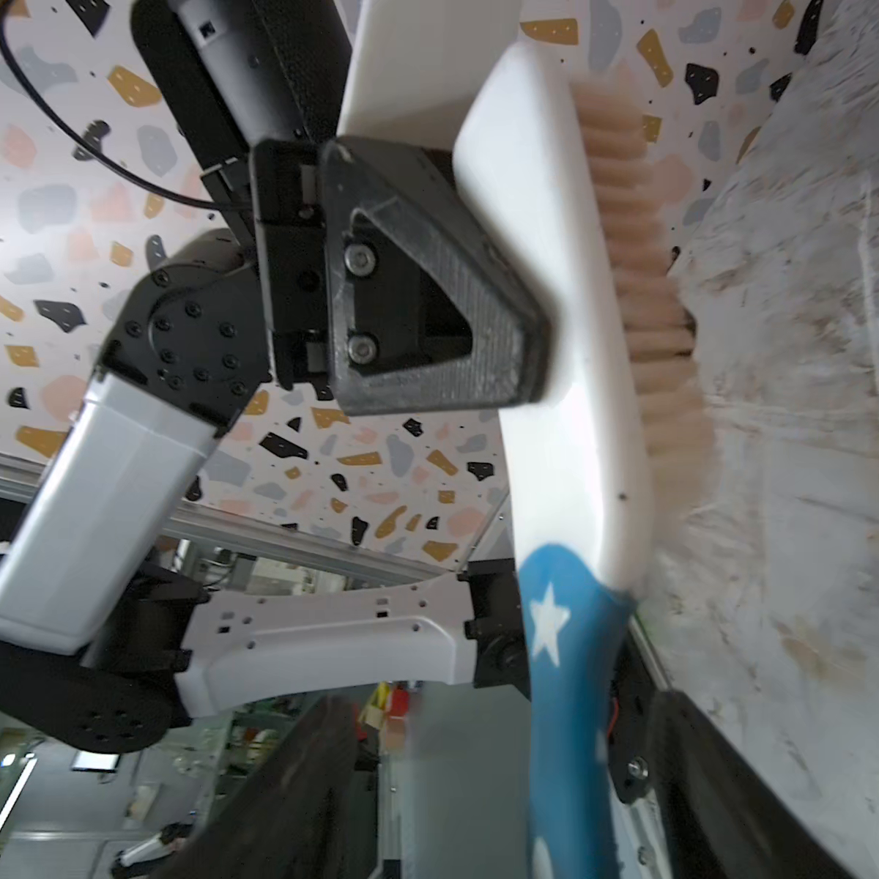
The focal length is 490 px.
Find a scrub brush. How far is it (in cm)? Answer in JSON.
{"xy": [609, 447], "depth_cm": 7.5}
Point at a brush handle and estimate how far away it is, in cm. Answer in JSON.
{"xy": [574, 612], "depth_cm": 7.8}
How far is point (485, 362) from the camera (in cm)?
9.2
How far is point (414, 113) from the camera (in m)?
0.130
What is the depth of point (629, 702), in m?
0.400
